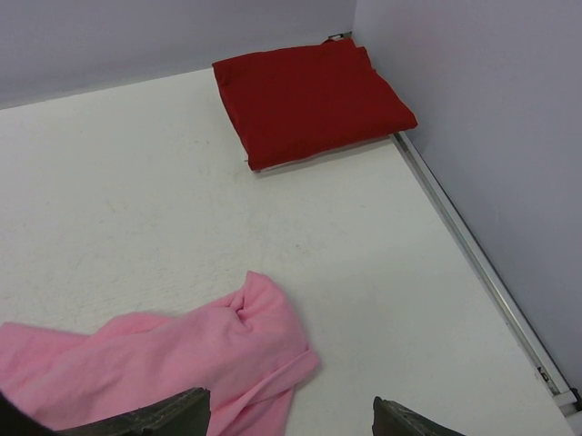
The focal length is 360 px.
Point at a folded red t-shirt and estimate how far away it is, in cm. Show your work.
Location: (309, 101)
Opposite edges: (229, 118), (383, 78)
Apparent size = √((383 − 229)² + (118 − 78)²) = 159 px
Physical size ≈ 21.2 cm
Depth = focal length × physical size / apparent size = 360 × 21.2 / 159 = 48.0 cm
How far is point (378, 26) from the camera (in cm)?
57.2
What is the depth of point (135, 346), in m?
0.293
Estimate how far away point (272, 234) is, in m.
0.408
